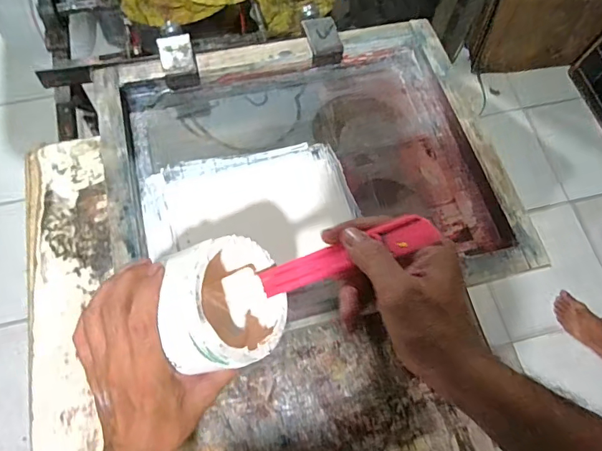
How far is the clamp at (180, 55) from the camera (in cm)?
72.4
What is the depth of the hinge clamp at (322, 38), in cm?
77.2
